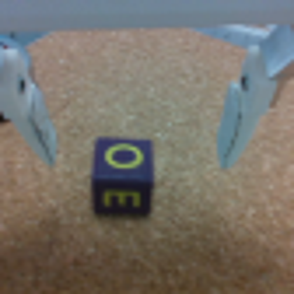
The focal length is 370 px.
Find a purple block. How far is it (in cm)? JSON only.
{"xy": [124, 176], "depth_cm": 21.1}
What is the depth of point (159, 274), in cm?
20.8
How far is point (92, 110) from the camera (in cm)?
30.1
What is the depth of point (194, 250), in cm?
22.0
